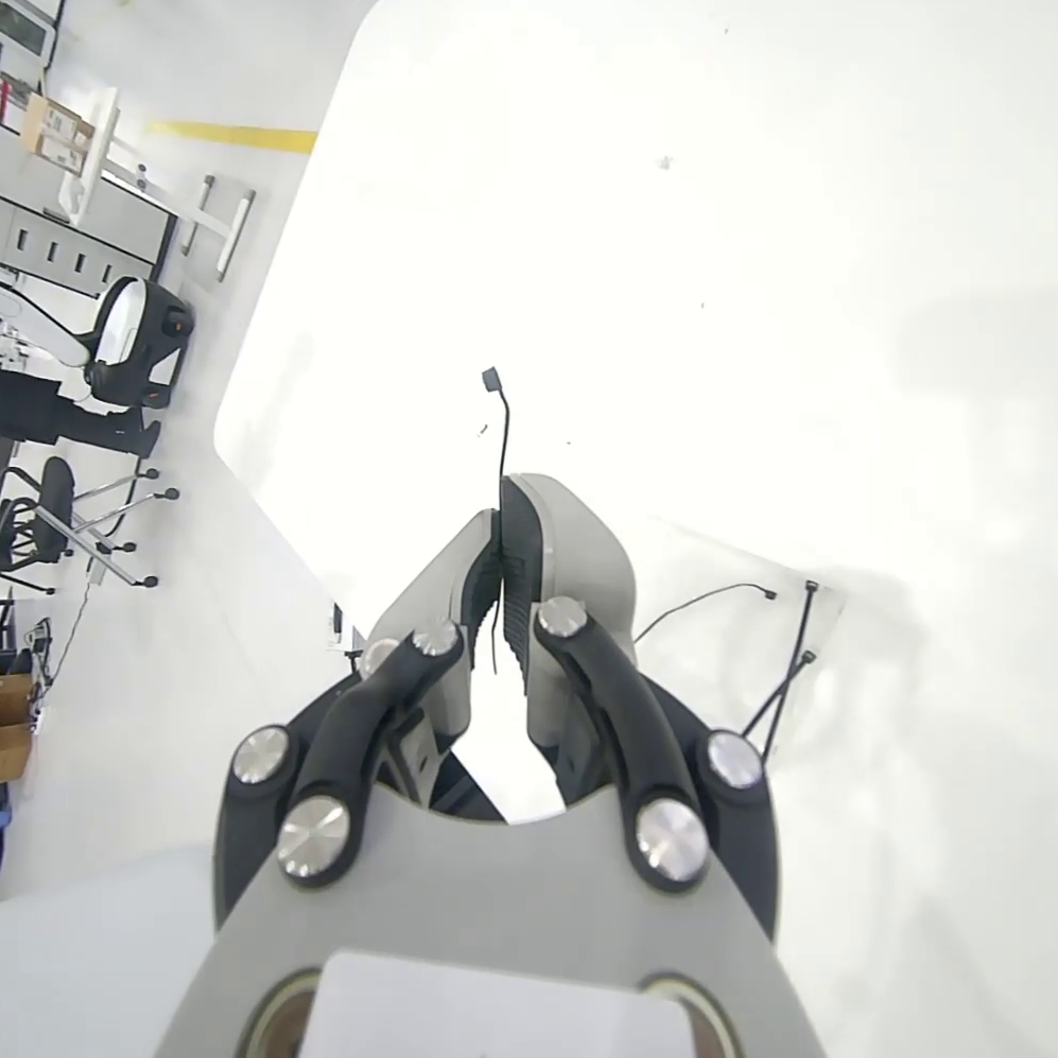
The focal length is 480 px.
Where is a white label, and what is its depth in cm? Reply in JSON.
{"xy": [391, 1026], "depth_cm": 4.3}
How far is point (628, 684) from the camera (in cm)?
7.7
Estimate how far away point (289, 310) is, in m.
0.58
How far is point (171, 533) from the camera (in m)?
2.44
